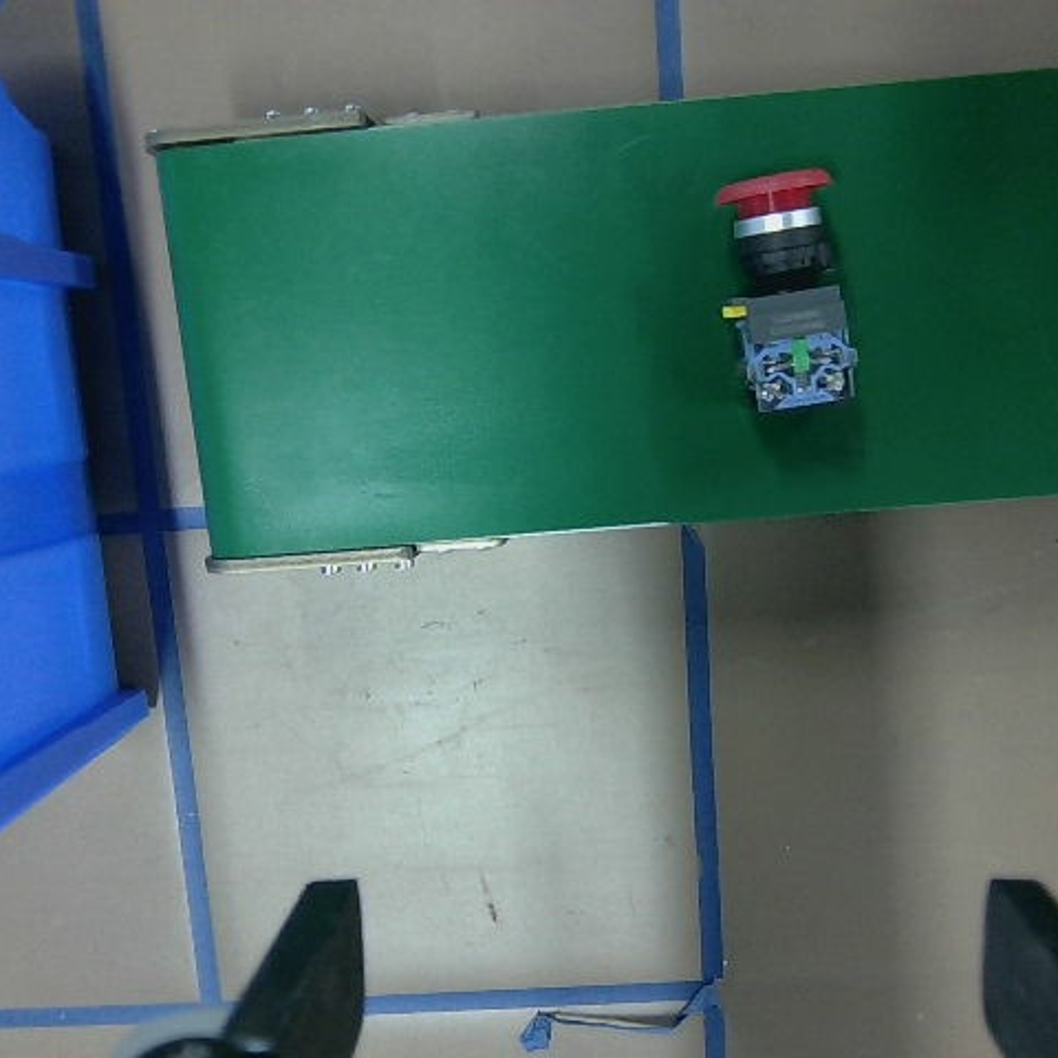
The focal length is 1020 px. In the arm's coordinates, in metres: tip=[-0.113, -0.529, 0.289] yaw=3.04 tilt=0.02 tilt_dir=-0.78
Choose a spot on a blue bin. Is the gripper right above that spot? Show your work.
Blue bin: at (3, 640)
Going straight down, the gripper lands at: (645, 594)
Gap right in the picture: about -0.237 m
Gap up in the picture: about 0.002 m
Picture right, in the arm's axes = (cos(yaw), sin(yaw)) = (cos(3.04), sin(3.04)) = (-0.995, 0.101)
Picture up, in the arm's axes = (-sin(yaw), cos(yaw)) = (-0.101, -0.995)
Move = gap right * picture right + gap up * picture up = -0.237 * (-0.995, 0.101) + 0.002 * (-0.101, -0.995) = (0.236, -0.026) m
New position = tip + move = (-0.113, -0.529) + (0.236, -0.026) = (0.123, -0.555) m
Distance to move = sqrt(0.236^2 + (-0.026)^2) = 0.237 m
Lined up (within 0.02 m)? 0.237 >= 0.02, so no
